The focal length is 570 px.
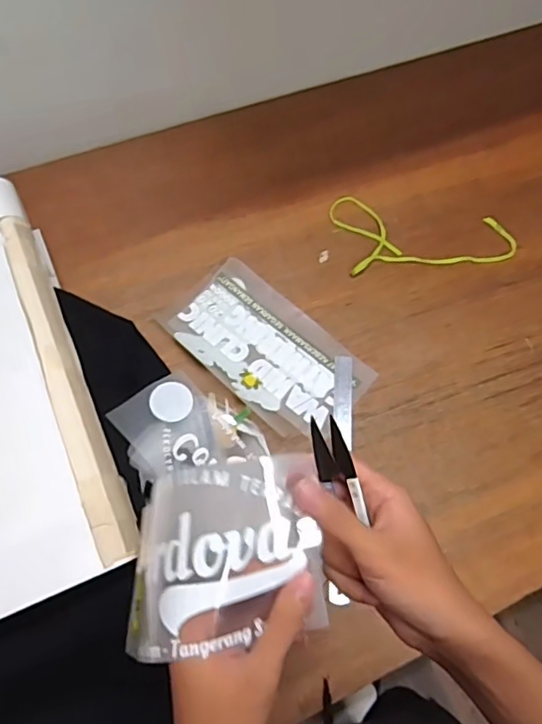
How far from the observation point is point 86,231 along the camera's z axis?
2.902ft

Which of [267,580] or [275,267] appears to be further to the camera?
[275,267]

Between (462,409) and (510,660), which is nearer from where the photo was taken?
(510,660)

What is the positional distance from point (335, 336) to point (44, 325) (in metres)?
0.406

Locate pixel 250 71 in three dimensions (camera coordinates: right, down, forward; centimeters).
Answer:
(-3.9, -55.3, 108.8)

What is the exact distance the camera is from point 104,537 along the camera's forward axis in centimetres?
55.5

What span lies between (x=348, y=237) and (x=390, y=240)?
66 millimetres

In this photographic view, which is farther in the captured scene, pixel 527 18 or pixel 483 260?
pixel 527 18

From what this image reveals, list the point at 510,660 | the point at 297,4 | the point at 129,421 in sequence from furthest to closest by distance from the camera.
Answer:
1. the point at 297,4
2. the point at 129,421
3. the point at 510,660

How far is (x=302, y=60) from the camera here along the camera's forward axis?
42.65 inches

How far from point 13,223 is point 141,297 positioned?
20.9 cm

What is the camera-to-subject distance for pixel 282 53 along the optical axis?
1.074m

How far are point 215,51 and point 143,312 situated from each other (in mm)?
556

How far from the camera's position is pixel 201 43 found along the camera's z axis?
1.052 meters

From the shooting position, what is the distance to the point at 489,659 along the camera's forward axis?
1.080ft

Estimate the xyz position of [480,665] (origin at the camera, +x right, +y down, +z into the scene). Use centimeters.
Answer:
(12.3, 17.8, 33.2)

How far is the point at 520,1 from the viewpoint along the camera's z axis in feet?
5.252

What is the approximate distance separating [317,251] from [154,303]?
10.53 inches

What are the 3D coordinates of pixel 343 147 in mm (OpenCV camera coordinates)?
(128, -379, 1005)

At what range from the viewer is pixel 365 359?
83.4cm

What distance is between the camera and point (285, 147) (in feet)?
3.309

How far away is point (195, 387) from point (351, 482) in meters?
0.412

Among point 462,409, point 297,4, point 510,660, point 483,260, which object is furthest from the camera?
point 297,4
